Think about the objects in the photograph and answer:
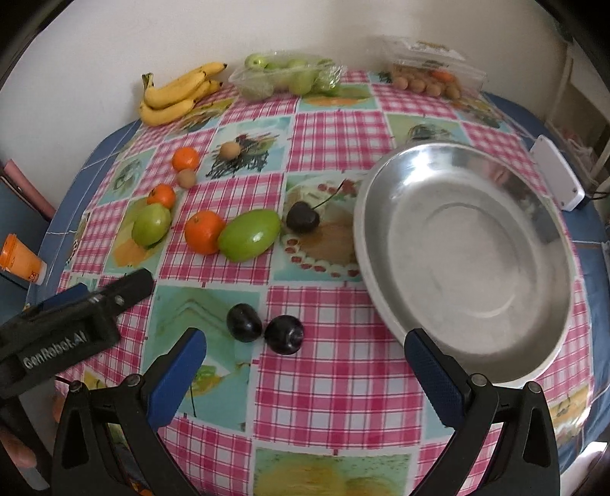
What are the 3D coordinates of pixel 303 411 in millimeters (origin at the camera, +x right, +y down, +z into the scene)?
(-1, 114, 136)

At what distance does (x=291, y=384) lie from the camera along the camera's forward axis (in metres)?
0.15

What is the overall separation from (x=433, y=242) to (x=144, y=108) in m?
0.60

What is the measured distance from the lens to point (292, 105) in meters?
0.31

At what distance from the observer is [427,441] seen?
10.8 cm

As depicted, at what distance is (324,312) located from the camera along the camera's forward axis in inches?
6.70

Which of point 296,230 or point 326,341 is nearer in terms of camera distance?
point 326,341

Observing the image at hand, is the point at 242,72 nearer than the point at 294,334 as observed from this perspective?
No

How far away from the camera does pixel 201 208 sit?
0.790 ft

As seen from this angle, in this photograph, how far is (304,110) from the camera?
0.30m

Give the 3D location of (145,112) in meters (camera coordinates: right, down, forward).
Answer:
(-0.352, -0.309, 0.369)

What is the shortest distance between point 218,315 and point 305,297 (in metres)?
0.07

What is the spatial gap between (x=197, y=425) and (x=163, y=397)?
12.6cm

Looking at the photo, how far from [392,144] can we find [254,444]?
32.6 centimetres

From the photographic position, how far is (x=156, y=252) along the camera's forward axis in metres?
0.22

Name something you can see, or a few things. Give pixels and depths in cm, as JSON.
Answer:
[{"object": "metal plate", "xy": [469, 267], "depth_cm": 16.7}]

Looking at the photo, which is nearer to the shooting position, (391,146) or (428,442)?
(428,442)

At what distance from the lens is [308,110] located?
0.982 ft
